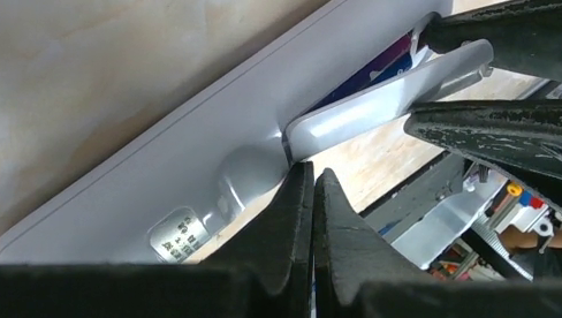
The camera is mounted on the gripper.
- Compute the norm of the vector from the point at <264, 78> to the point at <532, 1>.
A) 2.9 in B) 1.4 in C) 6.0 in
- A) 2.9 in
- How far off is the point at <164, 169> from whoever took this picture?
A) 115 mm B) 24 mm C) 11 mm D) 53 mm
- A) 115 mm
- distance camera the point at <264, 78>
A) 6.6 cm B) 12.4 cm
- B) 12.4 cm
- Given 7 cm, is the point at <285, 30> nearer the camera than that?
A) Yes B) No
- B) No
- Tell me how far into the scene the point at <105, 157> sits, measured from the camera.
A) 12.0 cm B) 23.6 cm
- A) 12.0 cm
